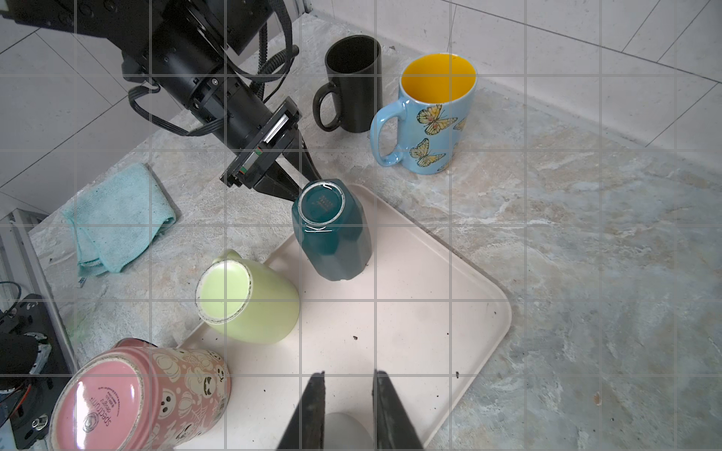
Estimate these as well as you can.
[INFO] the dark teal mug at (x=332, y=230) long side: 4.8 inches
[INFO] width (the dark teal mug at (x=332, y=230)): 3.0 inches
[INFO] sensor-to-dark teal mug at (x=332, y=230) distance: 9.7 inches
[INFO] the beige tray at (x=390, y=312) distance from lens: 12.0 inches
